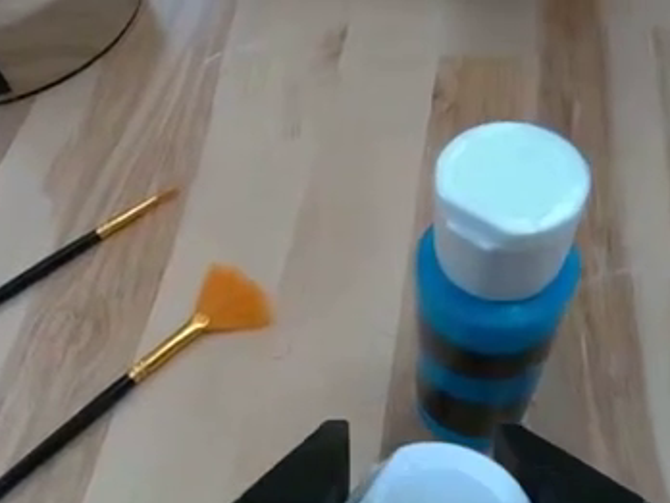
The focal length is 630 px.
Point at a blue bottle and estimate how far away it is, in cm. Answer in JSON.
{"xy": [503, 282], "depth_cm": 11.5}
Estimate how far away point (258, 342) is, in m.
0.211
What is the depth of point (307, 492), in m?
0.077
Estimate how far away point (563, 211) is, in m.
0.103
